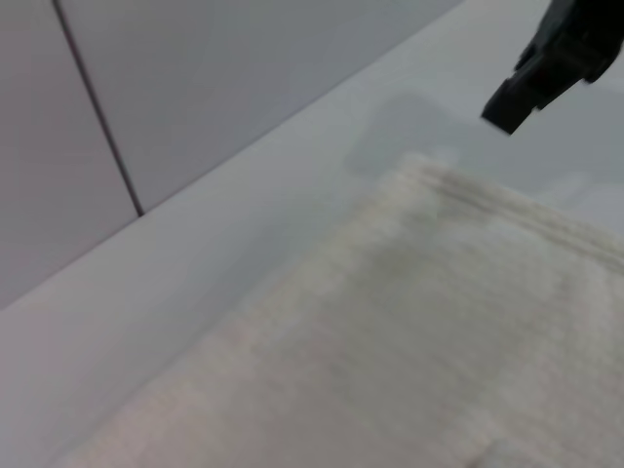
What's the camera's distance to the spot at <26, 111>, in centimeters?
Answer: 31.2
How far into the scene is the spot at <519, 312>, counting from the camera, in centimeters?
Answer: 31.8
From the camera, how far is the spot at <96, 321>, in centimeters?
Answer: 35.6
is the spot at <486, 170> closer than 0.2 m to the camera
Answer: nope
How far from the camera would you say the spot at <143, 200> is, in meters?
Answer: 0.413
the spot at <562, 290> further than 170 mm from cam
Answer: yep
